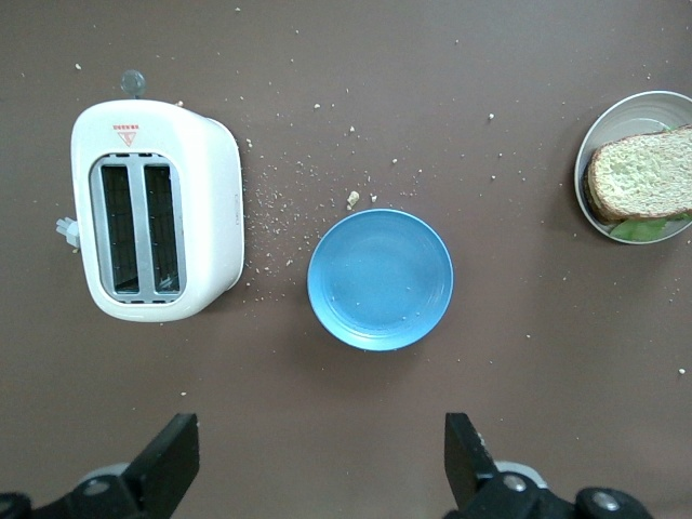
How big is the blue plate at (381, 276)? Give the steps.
Physical span: about 19.5 cm
Edges: (308, 280), (452, 280)
Span in the image = 452 - 308 = 144 px
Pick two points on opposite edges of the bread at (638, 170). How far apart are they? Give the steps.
Physical span: about 11.0 cm
Edges: (636, 135), (643, 218)
Span in the image = sqrt((643 - 636)^2 + (218 - 135)^2) = 83 px
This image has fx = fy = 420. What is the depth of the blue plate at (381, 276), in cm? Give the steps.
Distance from the camera = focal length * physical span / span in the image = 420 * 19.5 / 144 = 56.9 cm
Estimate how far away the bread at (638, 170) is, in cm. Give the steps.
Distance from the camera = focal length * physical span / span in the image = 420 * 11.0 / 83 = 55.7 cm
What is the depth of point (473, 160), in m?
0.564
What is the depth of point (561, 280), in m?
0.600
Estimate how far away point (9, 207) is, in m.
0.560
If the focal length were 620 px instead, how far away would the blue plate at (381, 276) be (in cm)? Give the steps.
Distance from the camera = focal length * physical span / span in the image = 620 * 19.5 / 144 = 84.0 cm
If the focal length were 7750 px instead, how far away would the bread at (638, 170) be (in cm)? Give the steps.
Distance from the camera = focal length * physical span / span in the image = 7750 * 11.0 / 83 = 1027.1 cm
